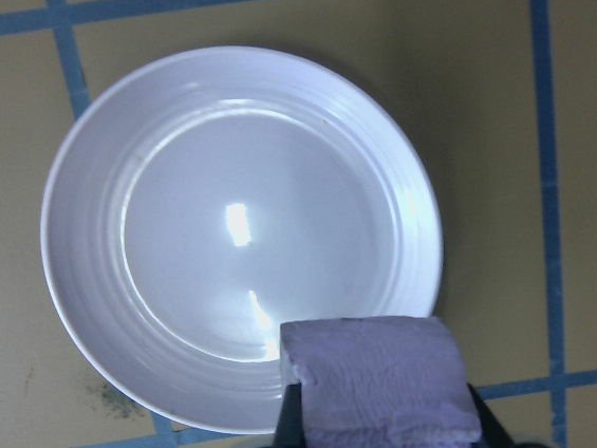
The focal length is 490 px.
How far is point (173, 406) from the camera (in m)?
0.263
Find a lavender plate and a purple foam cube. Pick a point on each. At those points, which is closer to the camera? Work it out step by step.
Lavender plate: pixel (241, 235), depth ≈ 26.5 cm
Purple foam cube: pixel (377, 397), depth ≈ 13.6 cm
Comparison: 13.6 < 26.5
Closer to the camera: purple foam cube
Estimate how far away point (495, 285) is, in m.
0.282
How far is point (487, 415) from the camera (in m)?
0.132
